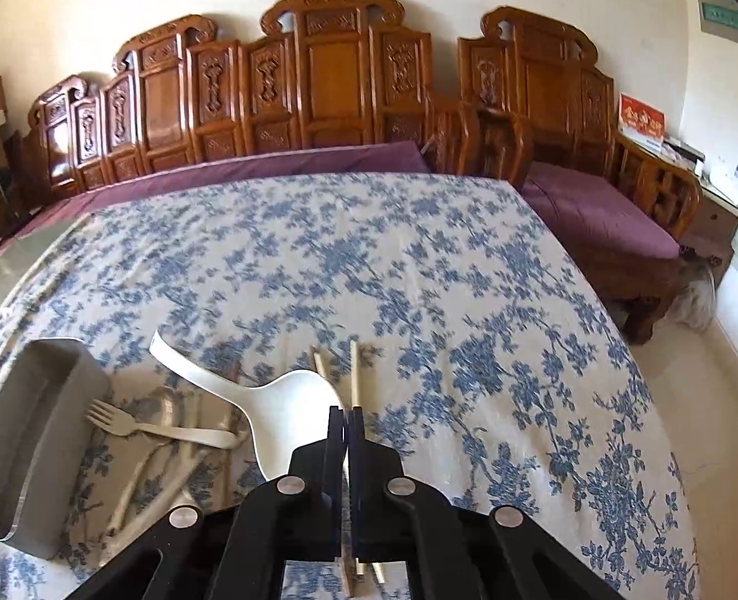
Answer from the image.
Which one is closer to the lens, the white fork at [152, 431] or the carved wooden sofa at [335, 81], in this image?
The white fork
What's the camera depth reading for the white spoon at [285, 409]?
Approx. 15.4 centimetres
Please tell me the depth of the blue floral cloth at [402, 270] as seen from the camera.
Approx. 39.4 centimetres
